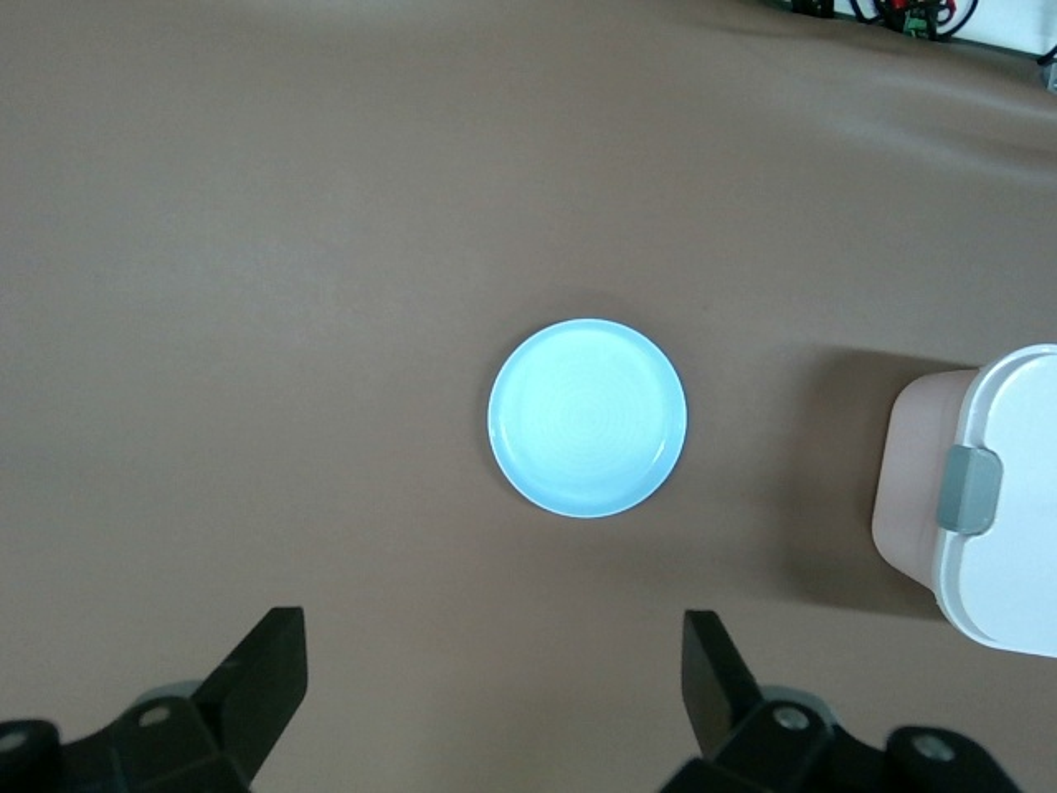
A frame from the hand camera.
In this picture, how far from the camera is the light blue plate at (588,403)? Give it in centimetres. 60.6 centimetres
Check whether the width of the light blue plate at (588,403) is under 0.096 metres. No
